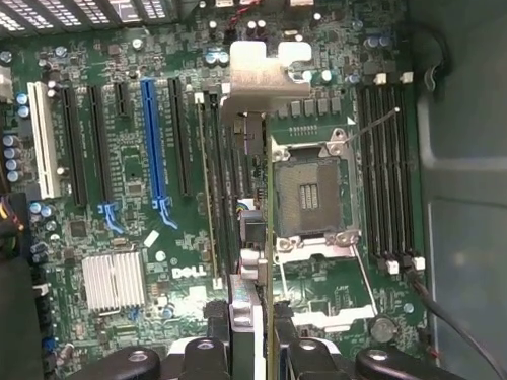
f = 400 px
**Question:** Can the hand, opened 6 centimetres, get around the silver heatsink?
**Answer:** Yes.

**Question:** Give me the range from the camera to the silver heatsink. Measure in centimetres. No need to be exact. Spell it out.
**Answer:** Thirty-one centimetres.

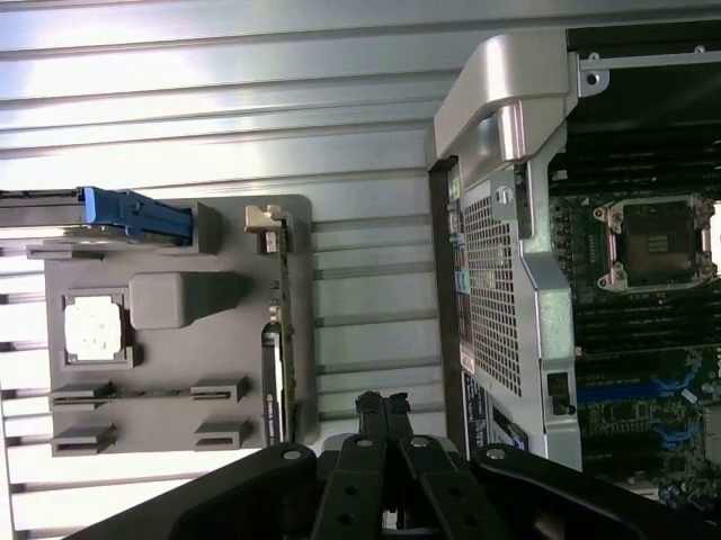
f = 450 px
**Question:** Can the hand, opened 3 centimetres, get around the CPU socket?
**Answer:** No.

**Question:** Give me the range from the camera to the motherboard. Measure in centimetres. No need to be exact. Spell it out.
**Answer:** Thirty-five centimetres.

